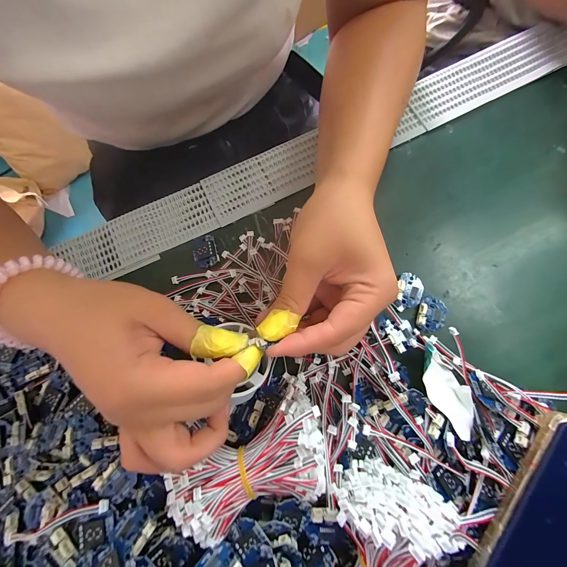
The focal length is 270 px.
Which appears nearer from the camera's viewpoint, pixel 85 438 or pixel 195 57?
pixel 195 57

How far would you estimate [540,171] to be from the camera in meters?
0.254

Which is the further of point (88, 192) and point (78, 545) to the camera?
point (88, 192)

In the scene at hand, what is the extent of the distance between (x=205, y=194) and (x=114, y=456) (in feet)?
0.724

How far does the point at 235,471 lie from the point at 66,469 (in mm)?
135

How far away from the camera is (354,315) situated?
14.5 centimetres

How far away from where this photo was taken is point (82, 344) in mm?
137

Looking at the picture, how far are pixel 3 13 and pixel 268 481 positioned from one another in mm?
291

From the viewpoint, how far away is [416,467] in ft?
0.602

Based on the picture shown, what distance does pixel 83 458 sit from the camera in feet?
0.637

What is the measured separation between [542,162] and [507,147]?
3.6cm

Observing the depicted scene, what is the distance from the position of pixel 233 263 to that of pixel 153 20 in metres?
0.160

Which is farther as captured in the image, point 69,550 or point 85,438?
point 85,438

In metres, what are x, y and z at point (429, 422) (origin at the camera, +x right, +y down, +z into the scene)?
(0.105, 0.099, 0.192)

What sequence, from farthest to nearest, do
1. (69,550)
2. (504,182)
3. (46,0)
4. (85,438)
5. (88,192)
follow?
1. (88,192)
2. (504,182)
3. (85,438)
4. (69,550)
5. (46,0)

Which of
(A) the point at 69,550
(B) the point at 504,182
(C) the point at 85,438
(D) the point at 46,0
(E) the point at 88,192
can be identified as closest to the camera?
(D) the point at 46,0

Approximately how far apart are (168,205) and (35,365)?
0.172 meters

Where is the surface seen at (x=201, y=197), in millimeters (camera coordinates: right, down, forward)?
(-77, -81, 252)

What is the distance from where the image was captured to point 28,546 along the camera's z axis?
18.3 centimetres

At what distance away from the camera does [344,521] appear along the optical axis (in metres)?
0.154

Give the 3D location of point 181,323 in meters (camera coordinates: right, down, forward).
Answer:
(-0.057, 0.023, 0.151)

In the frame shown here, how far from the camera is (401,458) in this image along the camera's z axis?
187 mm

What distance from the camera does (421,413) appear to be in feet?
0.644
